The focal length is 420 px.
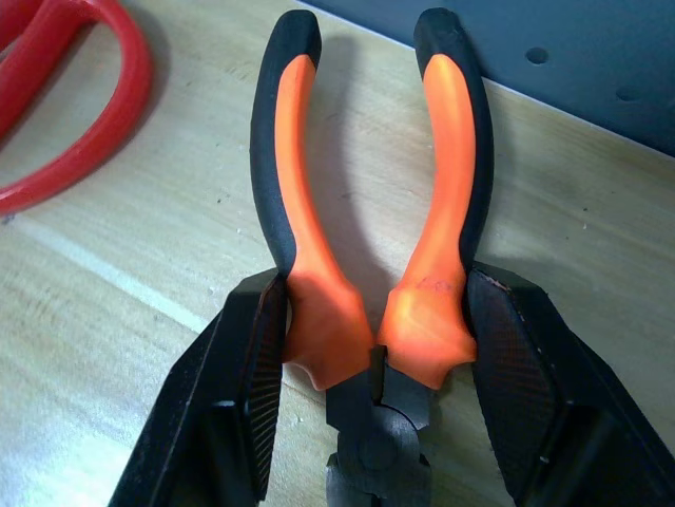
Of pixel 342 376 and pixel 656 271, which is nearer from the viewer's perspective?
pixel 342 376

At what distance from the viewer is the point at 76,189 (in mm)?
121

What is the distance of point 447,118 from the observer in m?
0.10

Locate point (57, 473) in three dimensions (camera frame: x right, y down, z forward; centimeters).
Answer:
(-6.6, 5.4, 9.9)

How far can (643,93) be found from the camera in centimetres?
10.9

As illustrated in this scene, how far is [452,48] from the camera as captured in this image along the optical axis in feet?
0.34

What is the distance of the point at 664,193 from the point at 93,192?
0.16 m

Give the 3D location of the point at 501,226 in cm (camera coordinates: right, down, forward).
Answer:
(4.6, -0.7, 11.2)

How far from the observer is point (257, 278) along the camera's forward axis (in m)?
0.09

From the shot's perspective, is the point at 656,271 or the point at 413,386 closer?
the point at 413,386

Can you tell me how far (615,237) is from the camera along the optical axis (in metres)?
0.11

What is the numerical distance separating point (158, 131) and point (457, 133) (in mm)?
87

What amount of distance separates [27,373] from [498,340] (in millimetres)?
115

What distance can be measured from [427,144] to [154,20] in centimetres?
10.1

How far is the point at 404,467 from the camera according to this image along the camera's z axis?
8.3 centimetres

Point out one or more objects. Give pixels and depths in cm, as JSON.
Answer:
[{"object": "pliers", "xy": [428, 269], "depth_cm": 9.0}]

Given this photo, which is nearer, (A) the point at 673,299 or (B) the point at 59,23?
(A) the point at 673,299

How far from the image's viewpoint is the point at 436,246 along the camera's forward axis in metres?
0.09
